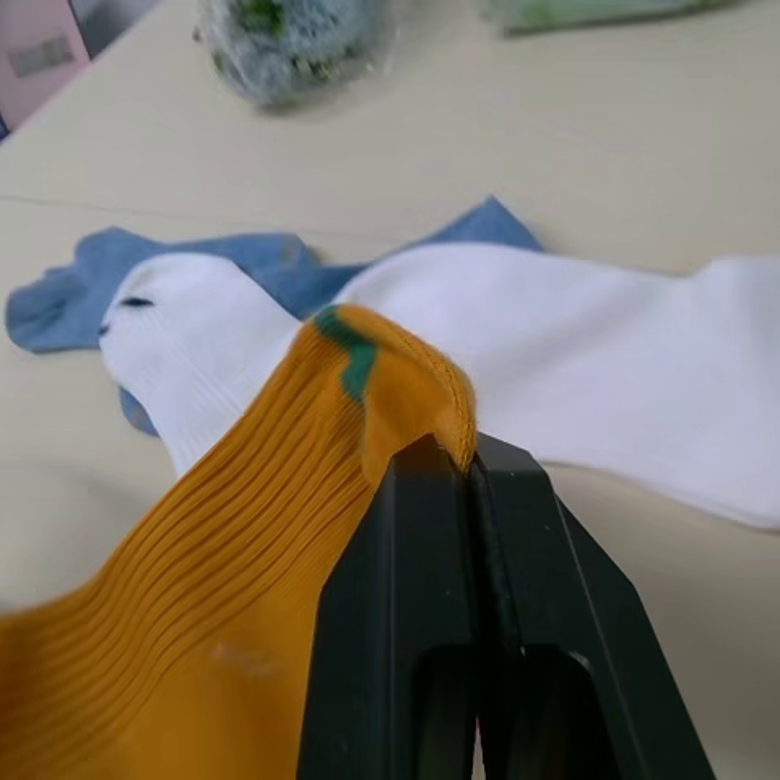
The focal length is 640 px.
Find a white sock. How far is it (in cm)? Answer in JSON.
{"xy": [195, 350], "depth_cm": 27.4}
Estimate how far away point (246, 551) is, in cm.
13.1
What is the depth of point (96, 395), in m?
0.327
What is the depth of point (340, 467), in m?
0.123
